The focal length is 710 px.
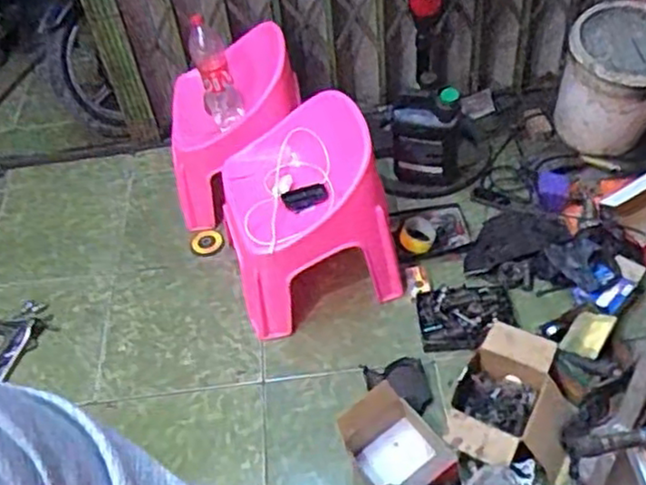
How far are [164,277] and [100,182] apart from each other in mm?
494

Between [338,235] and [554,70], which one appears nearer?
[338,235]

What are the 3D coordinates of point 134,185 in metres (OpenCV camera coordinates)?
(-0.571, -0.173, 2.122)

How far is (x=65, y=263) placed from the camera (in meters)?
1.939

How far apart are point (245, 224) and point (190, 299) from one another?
27.6 cm

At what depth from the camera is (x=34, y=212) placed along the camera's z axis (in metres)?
2.068

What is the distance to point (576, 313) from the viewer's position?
1.555 m

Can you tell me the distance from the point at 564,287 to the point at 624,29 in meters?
0.666

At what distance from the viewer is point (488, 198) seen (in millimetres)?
1936

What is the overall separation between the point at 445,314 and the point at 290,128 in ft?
1.881

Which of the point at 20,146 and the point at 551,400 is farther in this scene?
the point at 20,146

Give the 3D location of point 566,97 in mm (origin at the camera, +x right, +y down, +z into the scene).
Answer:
(637, -379, 1844)

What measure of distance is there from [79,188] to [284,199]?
79.8cm

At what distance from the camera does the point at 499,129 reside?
2.193 m

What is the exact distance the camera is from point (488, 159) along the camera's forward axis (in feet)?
6.577

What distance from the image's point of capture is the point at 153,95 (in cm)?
212.6

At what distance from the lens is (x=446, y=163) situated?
188.9 cm

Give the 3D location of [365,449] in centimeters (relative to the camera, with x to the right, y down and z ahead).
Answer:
(8.6, 41.8, 144.2)

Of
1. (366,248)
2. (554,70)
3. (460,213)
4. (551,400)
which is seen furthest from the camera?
(554,70)

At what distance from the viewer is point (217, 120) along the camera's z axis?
1.924 metres

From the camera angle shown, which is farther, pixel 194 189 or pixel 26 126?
pixel 26 126

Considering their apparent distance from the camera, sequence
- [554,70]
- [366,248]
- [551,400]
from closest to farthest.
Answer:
[551,400] < [366,248] < [554,70]

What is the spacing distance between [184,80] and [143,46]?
0.155m
